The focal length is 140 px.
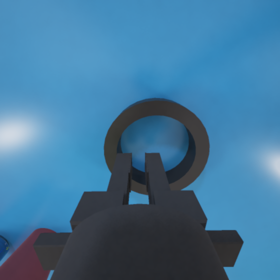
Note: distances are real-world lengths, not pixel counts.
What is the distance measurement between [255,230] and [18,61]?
0.35 m

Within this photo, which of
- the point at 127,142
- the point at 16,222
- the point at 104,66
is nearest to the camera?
the point at 104,66

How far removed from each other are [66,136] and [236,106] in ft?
0.60

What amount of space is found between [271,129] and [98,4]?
0.20 meters

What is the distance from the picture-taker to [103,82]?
5.54 inches

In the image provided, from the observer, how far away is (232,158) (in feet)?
0.54

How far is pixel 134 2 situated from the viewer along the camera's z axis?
0.12 meters

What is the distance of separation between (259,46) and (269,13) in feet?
0.07

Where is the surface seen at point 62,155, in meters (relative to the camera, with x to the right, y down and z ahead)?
(-0.092, 0.018, 0.172)

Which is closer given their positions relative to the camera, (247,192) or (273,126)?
(273,126)

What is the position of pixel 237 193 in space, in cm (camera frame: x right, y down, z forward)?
(12.3, 6.8, 18.2)

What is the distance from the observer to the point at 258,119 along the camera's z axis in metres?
0.15

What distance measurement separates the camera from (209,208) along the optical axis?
19.3cm

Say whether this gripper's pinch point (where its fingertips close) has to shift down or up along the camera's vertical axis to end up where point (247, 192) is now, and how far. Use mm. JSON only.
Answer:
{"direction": "down", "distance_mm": 45}

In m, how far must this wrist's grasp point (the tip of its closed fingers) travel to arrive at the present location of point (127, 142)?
0.04

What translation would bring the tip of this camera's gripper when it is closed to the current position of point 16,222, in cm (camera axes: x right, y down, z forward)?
(-18.4, 10.3, 8.1)

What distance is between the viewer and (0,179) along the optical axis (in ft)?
0.62

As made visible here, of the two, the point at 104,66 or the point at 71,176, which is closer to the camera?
the point at 104,66

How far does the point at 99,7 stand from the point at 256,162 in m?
0.22

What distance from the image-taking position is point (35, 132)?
0.534ft

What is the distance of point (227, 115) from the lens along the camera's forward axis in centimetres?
14.8

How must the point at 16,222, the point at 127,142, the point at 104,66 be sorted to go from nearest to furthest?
the point at 104,66
the point at 127,142
the point at 16,222

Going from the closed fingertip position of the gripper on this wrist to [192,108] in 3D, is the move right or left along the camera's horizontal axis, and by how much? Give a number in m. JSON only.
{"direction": "right", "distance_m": 0.055}

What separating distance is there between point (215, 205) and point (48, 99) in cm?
23.6

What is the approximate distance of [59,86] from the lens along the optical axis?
14.4 cm

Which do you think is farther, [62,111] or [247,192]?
[247,192]

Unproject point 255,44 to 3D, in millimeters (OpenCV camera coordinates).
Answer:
(100, -83, 125)
